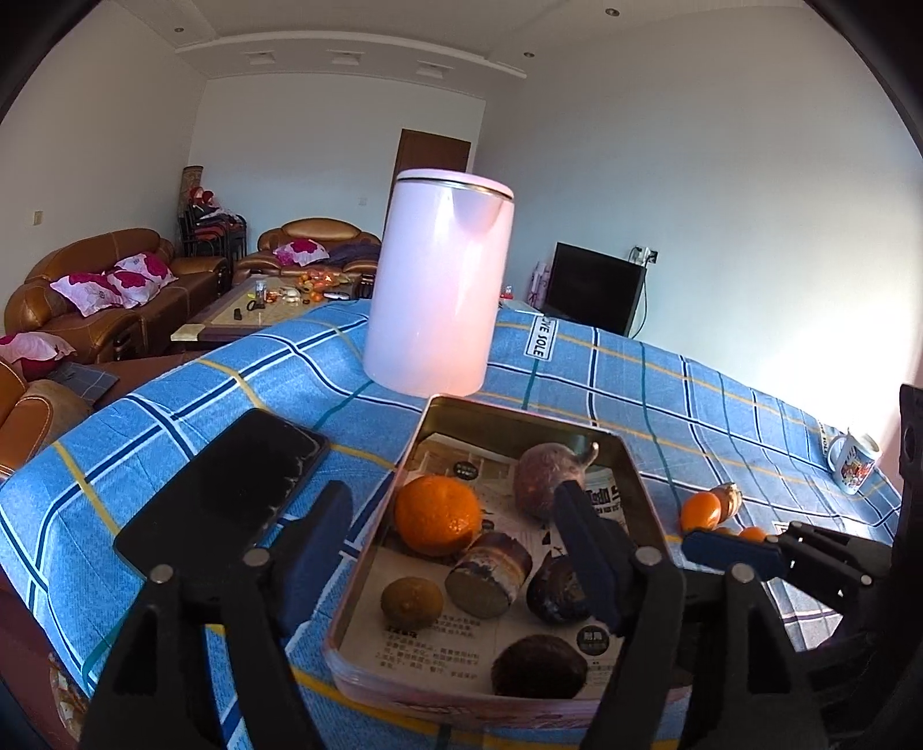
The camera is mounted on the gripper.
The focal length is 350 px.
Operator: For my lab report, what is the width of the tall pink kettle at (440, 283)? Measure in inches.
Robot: 4.7 inches
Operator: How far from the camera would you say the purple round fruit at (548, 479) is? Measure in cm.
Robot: 20.0 centimetres
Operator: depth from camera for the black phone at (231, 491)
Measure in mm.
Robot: 174 millimetres
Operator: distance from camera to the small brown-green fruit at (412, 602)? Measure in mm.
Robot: 132 millimetres
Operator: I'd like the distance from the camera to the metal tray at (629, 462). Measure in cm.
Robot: 21.9 centimetres
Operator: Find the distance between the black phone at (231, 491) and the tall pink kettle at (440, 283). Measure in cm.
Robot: 23.5 centimetres
